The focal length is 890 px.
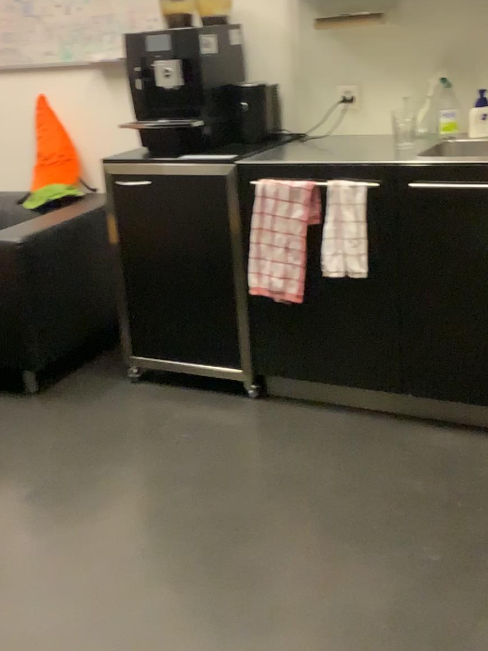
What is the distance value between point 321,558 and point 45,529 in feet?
2.60

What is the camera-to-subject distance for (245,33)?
11.4 feet

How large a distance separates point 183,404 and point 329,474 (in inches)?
30.9

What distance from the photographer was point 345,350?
3.09 metres

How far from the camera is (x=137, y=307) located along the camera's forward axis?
3.51 m

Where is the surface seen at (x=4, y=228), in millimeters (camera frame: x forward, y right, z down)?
(3326, -908, -364)

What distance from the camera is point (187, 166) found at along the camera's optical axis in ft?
10.3

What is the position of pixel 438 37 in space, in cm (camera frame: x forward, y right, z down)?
(318, 70, -104)

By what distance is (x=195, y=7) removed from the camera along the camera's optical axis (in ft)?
10.9

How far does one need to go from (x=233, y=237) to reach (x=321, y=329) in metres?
0.45

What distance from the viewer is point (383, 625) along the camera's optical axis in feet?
6.89

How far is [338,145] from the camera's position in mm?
3343

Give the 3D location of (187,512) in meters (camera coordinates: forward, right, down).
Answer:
(2.62, -0.16, 0.54)

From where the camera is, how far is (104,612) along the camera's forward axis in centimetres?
221

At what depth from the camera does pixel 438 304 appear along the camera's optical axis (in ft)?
9.43

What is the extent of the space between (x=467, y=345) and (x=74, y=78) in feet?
6.99
